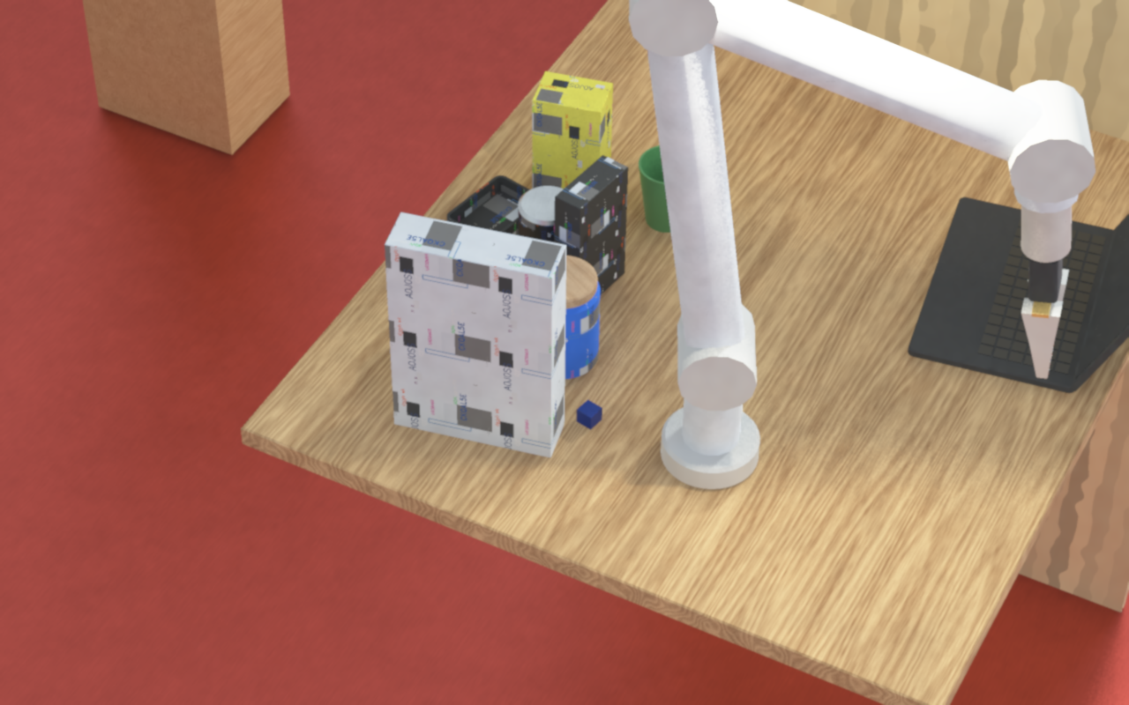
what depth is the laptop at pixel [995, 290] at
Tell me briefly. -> Estimated at 320 cm.
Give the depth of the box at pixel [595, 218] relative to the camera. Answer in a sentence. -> It's about 310 cm away.
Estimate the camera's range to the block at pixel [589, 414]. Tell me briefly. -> Looks like 302 cm.
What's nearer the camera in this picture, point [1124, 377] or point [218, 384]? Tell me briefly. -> Point [1124, 377], I think.
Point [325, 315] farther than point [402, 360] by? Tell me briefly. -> Roughly 153 cm.
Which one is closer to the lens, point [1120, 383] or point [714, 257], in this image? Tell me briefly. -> Point [714, 257], I think.
